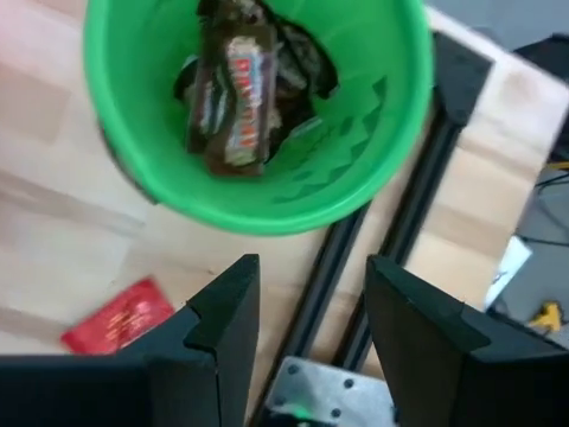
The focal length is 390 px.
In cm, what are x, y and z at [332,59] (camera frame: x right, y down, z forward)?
(3.4, -10.8, 27.1)

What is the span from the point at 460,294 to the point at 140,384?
400 mm

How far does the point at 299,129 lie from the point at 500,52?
0.687 feet

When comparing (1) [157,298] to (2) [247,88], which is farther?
(1) [157,298]

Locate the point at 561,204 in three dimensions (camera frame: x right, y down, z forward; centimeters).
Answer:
(99.0, -3.2, 136.6)

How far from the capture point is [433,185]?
338 mm

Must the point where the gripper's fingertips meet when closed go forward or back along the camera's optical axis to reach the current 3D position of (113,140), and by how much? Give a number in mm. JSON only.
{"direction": "forward", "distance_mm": 66}

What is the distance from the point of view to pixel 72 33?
28.0 cm

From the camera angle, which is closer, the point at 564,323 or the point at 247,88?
the point at 247,88

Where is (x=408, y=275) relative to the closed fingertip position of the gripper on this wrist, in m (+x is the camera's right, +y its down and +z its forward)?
(0.019, -0.003, -0.017)

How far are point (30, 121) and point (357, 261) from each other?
0.939ft

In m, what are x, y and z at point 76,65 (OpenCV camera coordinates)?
(-0.154, -0.110, 0.284)

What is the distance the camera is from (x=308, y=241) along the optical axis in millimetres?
341

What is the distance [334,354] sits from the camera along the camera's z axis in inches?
14.23

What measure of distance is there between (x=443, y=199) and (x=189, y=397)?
35.7 cm

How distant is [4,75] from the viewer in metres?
0.275

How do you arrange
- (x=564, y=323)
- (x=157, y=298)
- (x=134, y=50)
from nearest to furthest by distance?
(x=134, y=50)
(x=157, y=298)
(x=564, y=323)

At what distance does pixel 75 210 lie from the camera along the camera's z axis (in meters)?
0.298

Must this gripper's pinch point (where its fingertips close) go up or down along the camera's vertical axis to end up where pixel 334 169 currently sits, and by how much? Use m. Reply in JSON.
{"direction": "up", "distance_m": 0.045}

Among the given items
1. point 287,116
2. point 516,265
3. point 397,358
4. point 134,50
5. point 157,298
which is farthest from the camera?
point 516,265

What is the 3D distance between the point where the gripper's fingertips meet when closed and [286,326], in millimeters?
254

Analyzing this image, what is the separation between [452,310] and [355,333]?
29.2cm

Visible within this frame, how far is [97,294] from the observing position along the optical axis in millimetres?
311

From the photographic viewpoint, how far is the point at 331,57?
271 millimetres

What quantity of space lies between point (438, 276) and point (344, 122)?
0.643 feet

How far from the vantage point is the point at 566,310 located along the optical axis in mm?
1437
